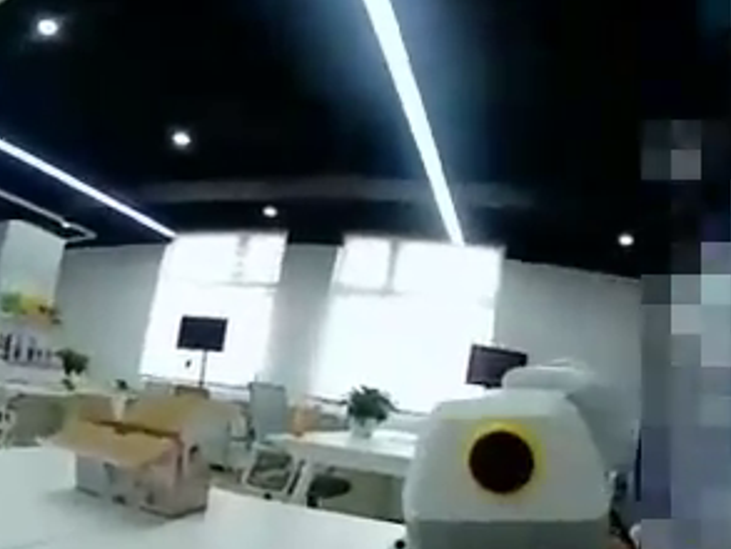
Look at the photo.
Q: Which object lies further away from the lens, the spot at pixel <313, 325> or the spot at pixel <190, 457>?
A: The spot at pixel <313, 325>.
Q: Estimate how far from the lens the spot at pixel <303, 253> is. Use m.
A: 6.34 m.
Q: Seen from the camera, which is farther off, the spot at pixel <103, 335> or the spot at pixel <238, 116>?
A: The spot at pixel <103, 335>.
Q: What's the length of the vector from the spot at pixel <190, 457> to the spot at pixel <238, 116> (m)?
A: 3.88 m.
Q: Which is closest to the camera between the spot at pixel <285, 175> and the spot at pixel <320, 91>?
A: The spot at pixel <320, 91>.
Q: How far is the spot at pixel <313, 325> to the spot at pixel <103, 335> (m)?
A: 3.13 m.
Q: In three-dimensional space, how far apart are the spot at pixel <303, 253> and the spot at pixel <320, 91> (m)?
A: 2.80 m.
